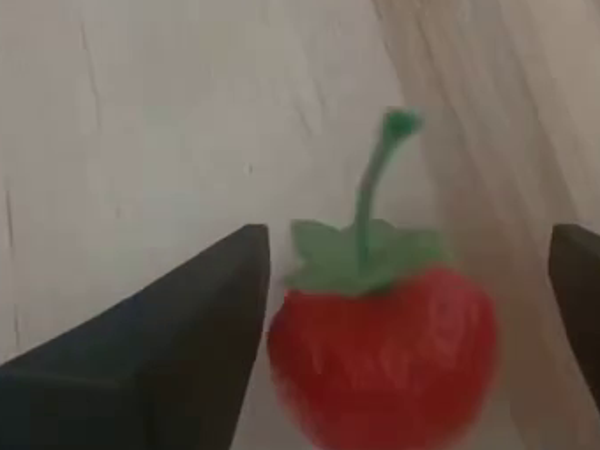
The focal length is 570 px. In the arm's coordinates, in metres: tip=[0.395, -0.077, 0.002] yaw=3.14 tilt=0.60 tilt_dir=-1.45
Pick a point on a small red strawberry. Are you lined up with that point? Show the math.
Small red strawberry: at (378, 343)
Where the gripper would land if lowered vertically: (419, 241)
Offset right in the picture ≈ -0.007 m
Offset up in the picture ≈ -0.017 m
Picture right, in the arm's axes = (cos(yaw), sin(yaw)) = (cos(3.14), sin(3.14)) = (-1.000, 0.002)
Picture up, in the arm's axes = (-sin(yaw), cos(yaw)) = (-0.002, -1.000)
Move = offset right * picture right + offset up * picture up = -0.007 * (-1.000, 0.002) + (-0.017) * (-0.002, -1.000) = (0.007, 0.017) m
Target = tip + move = (0.395, -0.077) + (0.007, 0.017) = (0.402, -0.060) m
Distance to move = sqrt(0.007^2 + 0.017^2) = 0.018 m
Lined up (within 0.02 m)? 0.018 < 0.02, so yes
